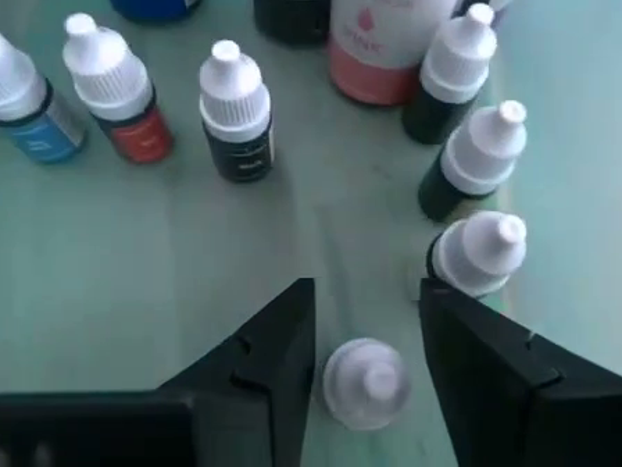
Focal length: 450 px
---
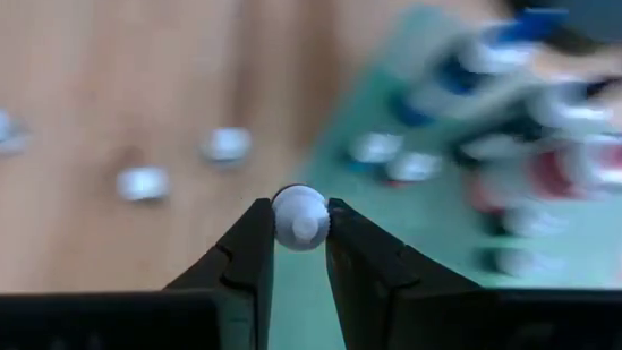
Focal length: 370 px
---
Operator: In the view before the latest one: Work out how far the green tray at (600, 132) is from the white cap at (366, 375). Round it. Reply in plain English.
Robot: About 13 cm, straight-line.
